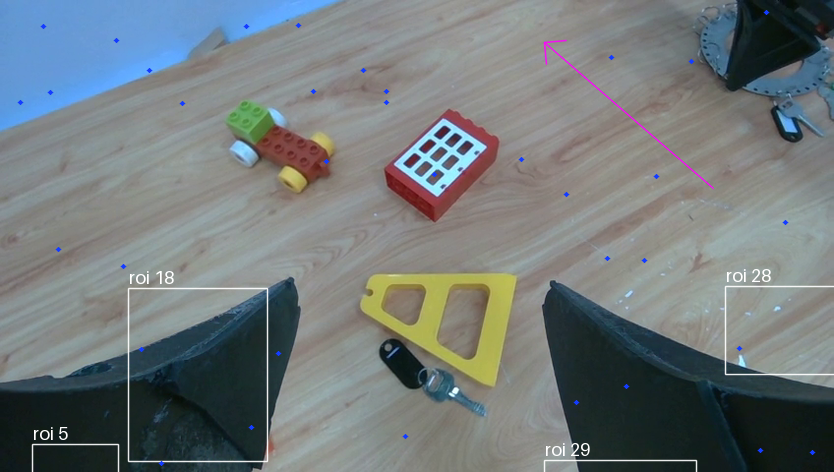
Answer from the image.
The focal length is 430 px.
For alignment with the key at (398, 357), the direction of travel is left.
